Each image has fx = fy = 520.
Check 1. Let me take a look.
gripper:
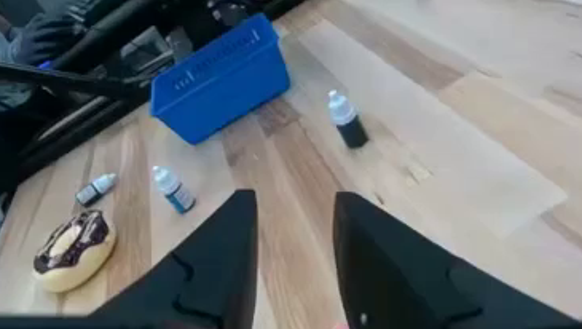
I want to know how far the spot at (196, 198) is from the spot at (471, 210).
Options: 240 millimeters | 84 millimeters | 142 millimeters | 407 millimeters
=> 240 millimeters
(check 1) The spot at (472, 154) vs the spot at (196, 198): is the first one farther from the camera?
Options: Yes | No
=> No
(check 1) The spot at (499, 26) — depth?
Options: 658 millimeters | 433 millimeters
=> 433 millimeters
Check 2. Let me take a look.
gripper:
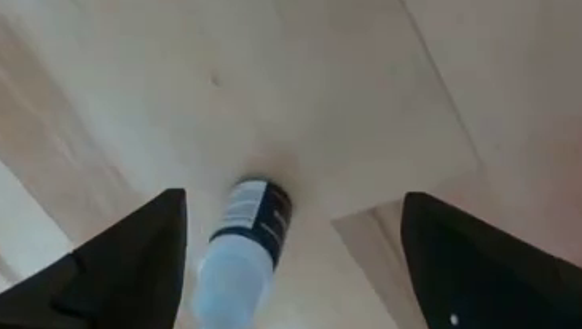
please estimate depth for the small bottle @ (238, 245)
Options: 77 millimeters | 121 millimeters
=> 121 millimeters
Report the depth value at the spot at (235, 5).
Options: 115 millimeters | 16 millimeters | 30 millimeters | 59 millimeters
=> 115 millimeters
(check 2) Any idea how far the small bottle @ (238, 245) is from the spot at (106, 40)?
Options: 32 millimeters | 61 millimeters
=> 61 millimeters
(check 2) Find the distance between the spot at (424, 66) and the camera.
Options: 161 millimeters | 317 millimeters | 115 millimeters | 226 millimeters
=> 115 millimeters
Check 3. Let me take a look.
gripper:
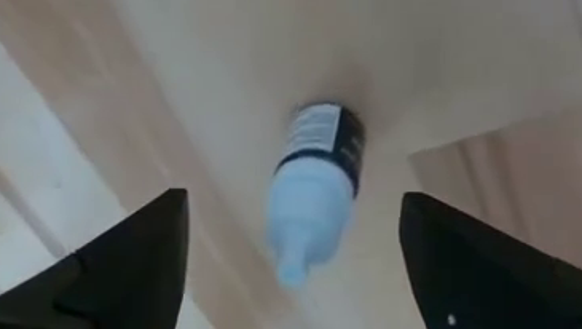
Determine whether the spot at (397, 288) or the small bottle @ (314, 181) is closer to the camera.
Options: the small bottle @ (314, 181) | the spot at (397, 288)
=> the small bottle @ (314, 181)
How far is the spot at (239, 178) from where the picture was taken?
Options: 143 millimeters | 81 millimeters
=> 143 millimeters
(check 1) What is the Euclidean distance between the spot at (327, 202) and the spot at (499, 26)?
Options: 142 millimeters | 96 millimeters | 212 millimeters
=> 212 millimeters
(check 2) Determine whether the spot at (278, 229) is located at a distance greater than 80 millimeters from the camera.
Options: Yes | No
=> Yes
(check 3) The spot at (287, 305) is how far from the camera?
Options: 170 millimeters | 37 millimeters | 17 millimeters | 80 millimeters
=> 170 millimeters
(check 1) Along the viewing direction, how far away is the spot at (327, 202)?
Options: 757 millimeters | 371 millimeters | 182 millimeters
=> 371 millimeters
